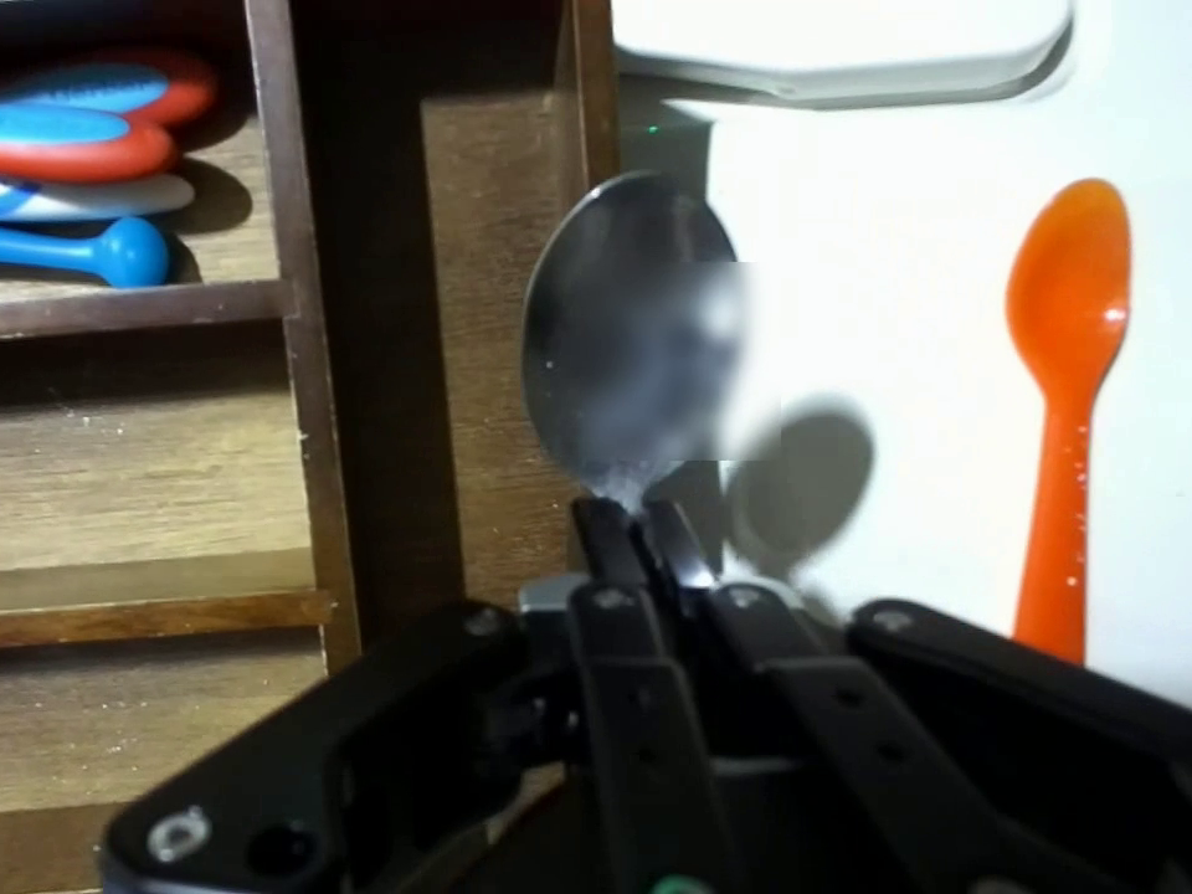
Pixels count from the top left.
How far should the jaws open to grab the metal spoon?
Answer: ~4.2 cm.
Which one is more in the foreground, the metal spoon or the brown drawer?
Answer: The metal spoon.
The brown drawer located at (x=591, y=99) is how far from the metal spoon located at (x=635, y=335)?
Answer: ~6.1 cm.
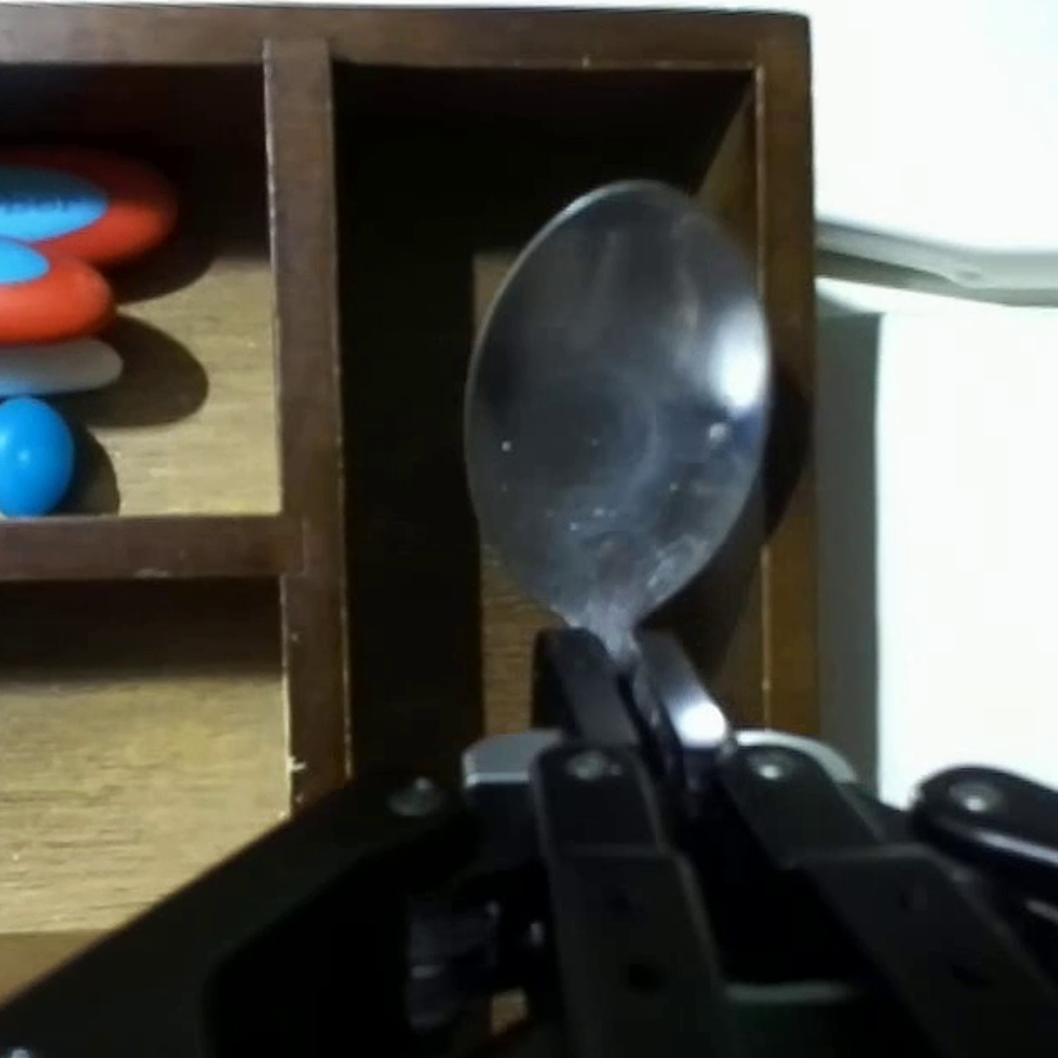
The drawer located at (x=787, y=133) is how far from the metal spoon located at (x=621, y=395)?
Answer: ~4.6 cm.
